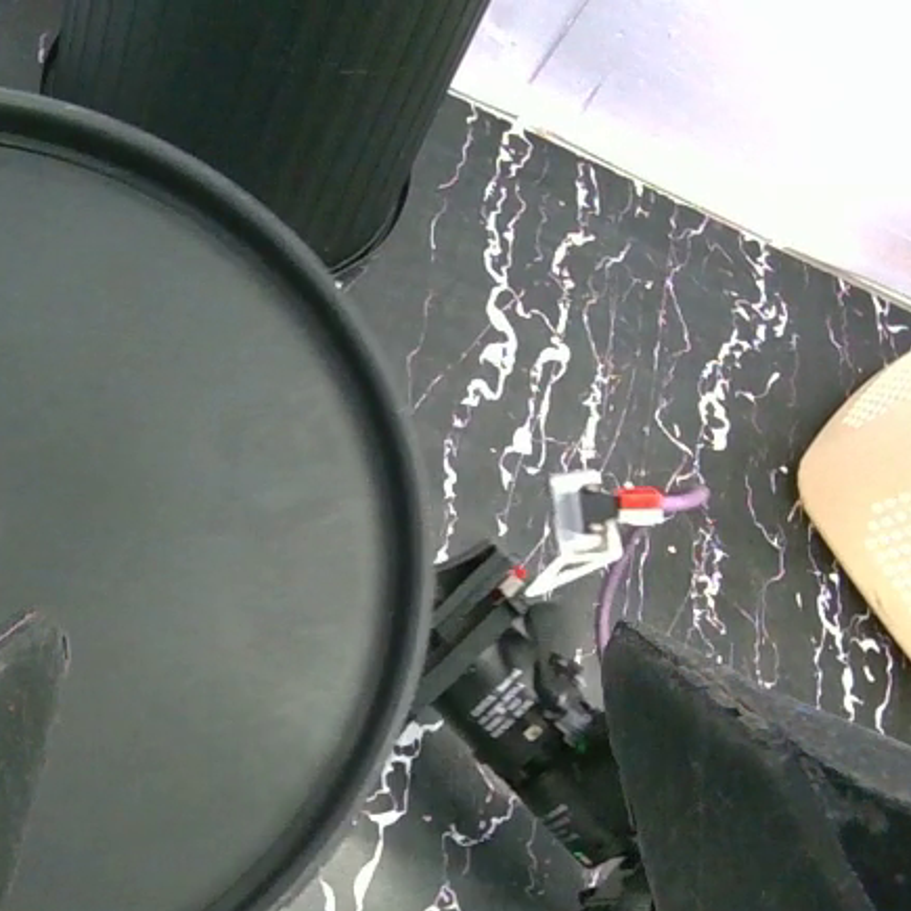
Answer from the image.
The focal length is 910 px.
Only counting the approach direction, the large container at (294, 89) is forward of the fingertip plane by 33 cm.
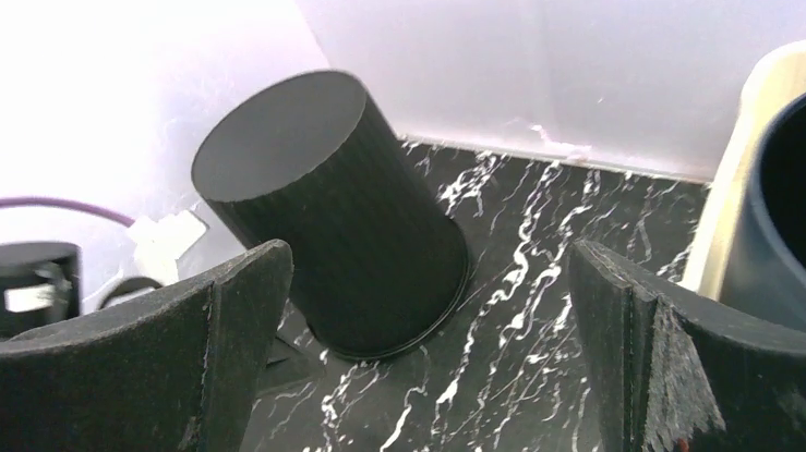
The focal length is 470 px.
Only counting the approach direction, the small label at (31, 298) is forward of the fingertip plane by 6 cm.
